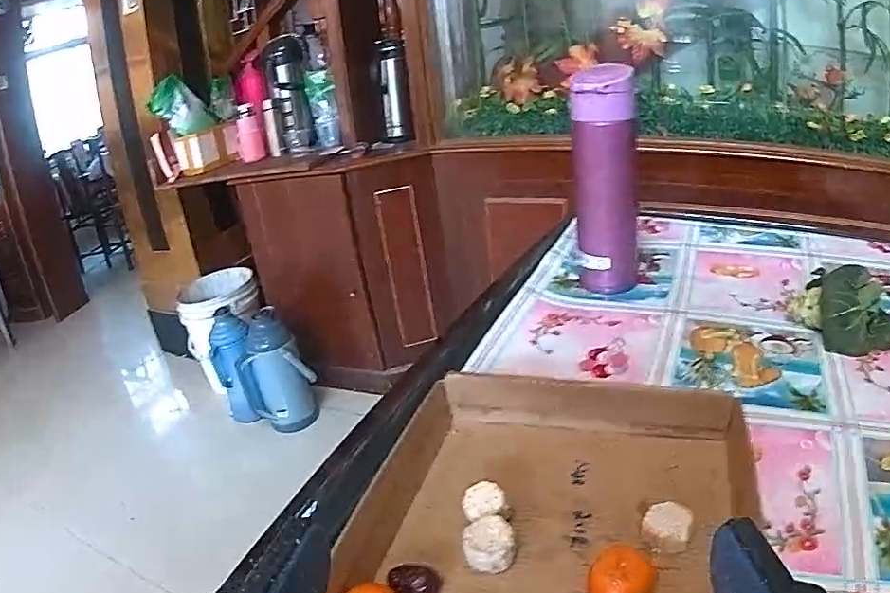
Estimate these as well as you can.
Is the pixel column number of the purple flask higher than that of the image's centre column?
Yes
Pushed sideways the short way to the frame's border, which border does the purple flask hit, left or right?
Right
